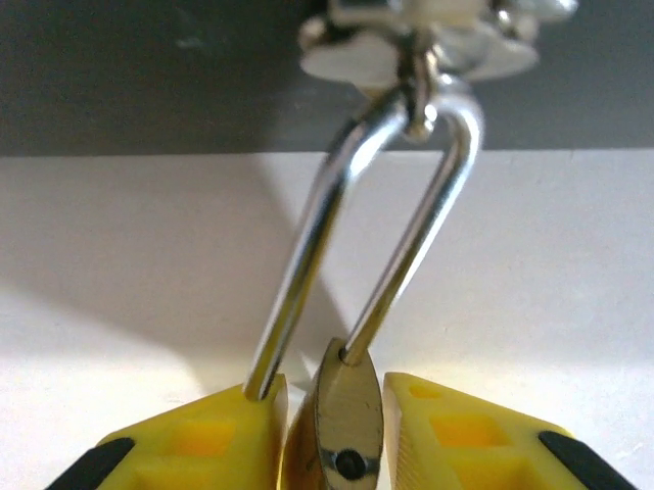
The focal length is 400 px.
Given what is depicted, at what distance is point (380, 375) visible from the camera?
9.8 centimetres

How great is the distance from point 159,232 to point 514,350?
9.2 cm

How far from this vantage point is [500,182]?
96 mm

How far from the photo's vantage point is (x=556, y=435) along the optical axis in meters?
0.063

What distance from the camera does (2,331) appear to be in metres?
0.103

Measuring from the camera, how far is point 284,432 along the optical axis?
3.58 inches

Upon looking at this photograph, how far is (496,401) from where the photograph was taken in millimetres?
97

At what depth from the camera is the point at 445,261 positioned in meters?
0.097

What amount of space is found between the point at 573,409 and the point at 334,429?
0.208 feet

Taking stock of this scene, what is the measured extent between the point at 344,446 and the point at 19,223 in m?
0.098

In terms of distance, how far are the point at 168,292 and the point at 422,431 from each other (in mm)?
68

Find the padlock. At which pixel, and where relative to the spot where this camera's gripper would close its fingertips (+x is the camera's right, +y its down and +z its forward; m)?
[347,424], offset (0.002, -0.002, -0.021)

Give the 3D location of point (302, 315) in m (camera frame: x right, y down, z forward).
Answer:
(-0.006, 0.018, 0.099)

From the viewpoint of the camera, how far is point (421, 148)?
9.5 cm

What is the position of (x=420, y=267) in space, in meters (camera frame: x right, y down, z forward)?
(0.022, 0.006, 0.097)
